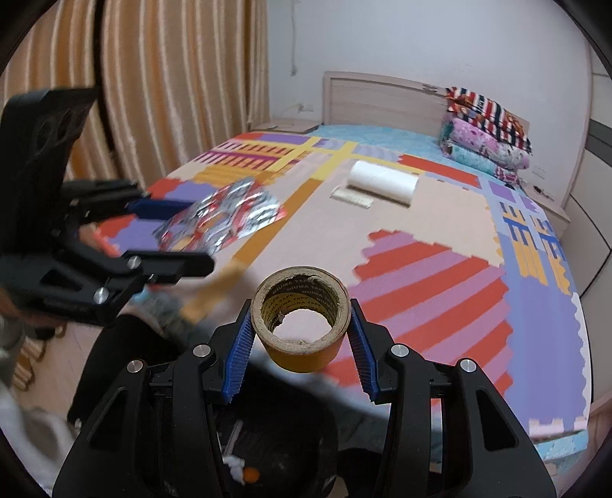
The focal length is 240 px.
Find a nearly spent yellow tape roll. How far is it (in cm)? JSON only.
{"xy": [296, 287], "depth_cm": 12.4}
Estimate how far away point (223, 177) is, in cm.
39.1
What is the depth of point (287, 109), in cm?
205.2
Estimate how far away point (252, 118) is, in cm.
183.4
